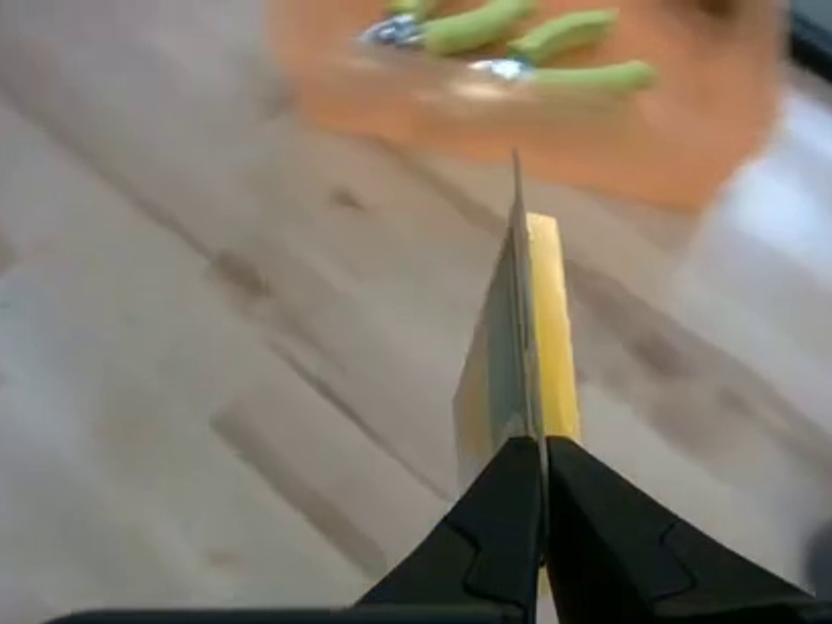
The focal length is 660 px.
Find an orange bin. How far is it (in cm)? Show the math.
Position in the image: (650, 144)
Opposite edges: (298, 104), (776, 104)
Span in the image = 776 − 298 = 478 px
Actual span ≈ 24.3 cm
Distance = focal length × actual span / span in the image = 660 × 24.3 / 478 = 33.6 cm
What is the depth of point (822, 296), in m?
0.345
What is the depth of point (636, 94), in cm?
38.3
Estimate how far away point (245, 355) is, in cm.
30.3
